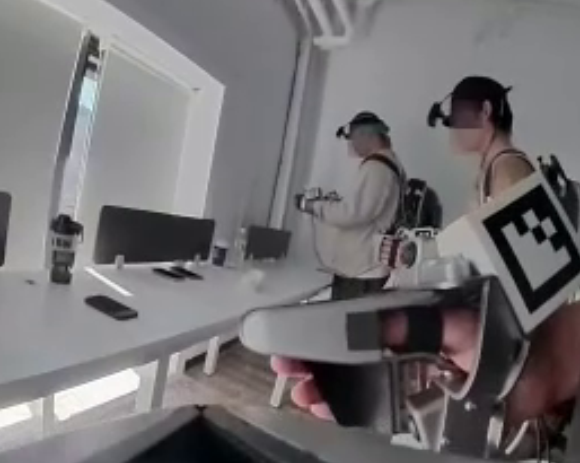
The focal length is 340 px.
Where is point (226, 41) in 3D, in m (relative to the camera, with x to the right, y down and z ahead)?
(-0.340, -1.156, 1.896)

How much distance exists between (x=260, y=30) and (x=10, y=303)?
2.392 meters

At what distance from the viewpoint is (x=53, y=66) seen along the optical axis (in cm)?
102.4

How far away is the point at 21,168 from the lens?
3.199 feet

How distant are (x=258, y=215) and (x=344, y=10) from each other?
185.5cm

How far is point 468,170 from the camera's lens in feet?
9.597

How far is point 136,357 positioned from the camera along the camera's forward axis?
0.648 metres

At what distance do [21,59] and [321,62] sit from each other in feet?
9.445

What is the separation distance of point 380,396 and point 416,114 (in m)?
3.285

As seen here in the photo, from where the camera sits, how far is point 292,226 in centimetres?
302.3

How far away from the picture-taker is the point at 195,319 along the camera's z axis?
2.924 ft

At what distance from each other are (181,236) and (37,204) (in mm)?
686

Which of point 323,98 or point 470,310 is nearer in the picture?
point 470,310

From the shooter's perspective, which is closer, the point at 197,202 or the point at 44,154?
the point at 44,154

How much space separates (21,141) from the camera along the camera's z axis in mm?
957

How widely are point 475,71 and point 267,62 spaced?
1.947m

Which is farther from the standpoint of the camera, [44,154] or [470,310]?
[44,154]

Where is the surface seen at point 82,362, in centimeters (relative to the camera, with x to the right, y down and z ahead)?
(-36.5, 24.1, 51.0)

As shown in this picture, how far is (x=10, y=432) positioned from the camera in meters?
0.914

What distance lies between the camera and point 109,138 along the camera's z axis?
1.379m

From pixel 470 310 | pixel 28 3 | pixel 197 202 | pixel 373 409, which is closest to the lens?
pixel 470 310

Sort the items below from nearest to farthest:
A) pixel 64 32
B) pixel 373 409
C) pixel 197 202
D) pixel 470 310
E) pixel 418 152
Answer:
1. pixel 470 310
2. pixel 373 409
3. pixel 64 32
4. pixel 197 202
5. pixel 418 152

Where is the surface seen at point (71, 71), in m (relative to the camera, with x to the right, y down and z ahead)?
(-0.843, -0.666, 1.105)
